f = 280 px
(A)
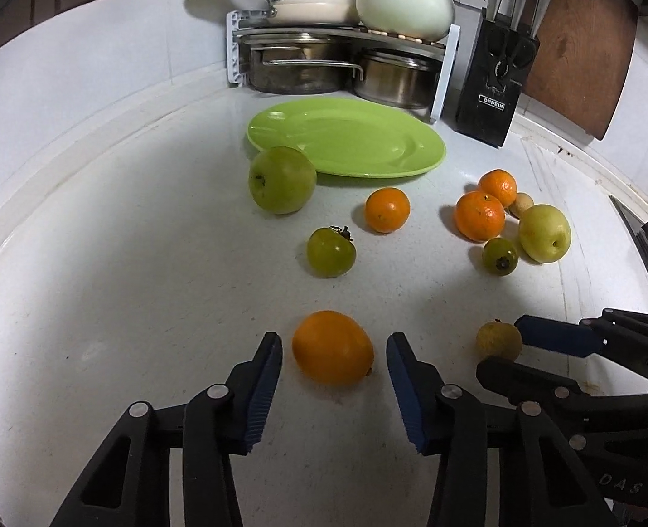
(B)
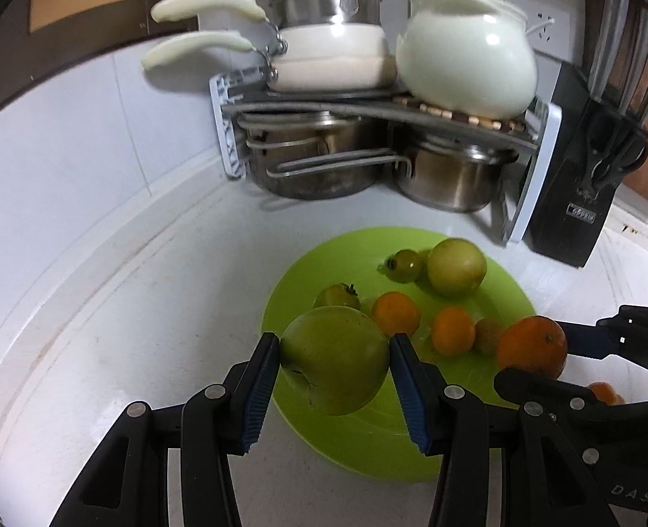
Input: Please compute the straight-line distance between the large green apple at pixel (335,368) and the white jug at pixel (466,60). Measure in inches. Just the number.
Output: 9.9
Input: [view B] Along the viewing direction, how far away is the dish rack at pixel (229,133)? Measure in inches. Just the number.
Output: 13.6
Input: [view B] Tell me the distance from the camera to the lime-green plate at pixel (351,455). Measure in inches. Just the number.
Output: 5.1
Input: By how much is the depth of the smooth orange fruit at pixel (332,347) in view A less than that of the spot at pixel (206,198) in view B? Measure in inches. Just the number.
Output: 10.4
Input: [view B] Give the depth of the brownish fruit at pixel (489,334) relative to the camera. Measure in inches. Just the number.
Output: 6.7
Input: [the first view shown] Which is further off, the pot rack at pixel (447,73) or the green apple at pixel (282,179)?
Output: pot rack
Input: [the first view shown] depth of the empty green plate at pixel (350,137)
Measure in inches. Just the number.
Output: 11.6
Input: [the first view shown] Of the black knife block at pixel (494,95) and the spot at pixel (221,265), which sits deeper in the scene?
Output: black knife block at pixel (494,95)
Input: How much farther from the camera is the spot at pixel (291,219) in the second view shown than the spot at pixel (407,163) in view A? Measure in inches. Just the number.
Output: 2.9
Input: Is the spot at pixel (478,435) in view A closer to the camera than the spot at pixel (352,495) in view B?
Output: yep
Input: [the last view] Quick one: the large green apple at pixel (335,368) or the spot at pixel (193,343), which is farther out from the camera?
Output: spot at pixel (193,343)
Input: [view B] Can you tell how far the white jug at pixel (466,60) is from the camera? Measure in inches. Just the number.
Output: 6.6
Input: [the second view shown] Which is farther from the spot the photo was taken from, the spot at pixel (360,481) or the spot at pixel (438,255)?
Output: spot at pixel (438,255)
